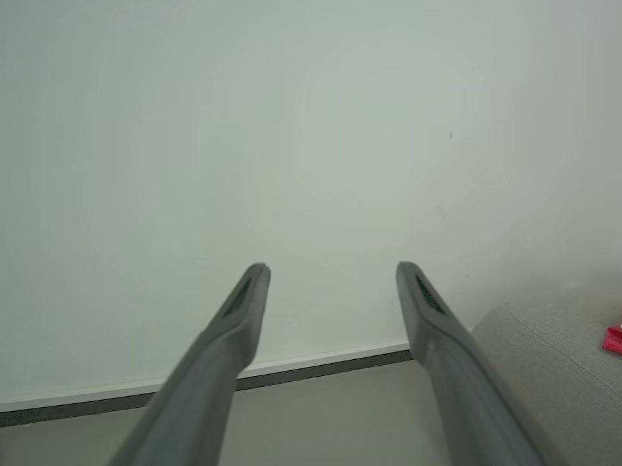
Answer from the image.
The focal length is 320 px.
Q: I'd like the distance from the camera to pixel (470, 257).
Options: 1.68 metres | 0.78 metres
A: 0.78 metres
Q: is pixel (323, 417) nearer to camera compared to pixel (370, 349)
Options: No | Yes
A: Yes
Q: Could you estimate how far pixel (138, 15) is from the camera?
Options: 0.45 metres | 0.28 metres
A: 0.45 metres
Q: Is the camera more than 0.3 metres away from pixel (146, 245)?
Options: No | Yes
A: Yes
Q: Compared with pixel (260, 226), is pixel (148, 114) closer to the camera?
Options: No | Yes
A: Yes
Q: I'm wondering how far pixel (323, 417) is from pixel (146, 245).
Options: 0.51 metres | 0.99 metres
A: 0.51 metres
Q: What is the direct line distance between pixel (138, 15) and pixel (148, 114)?
Options: 0.13 metres | 0.27 metres
A: 0.13 metres
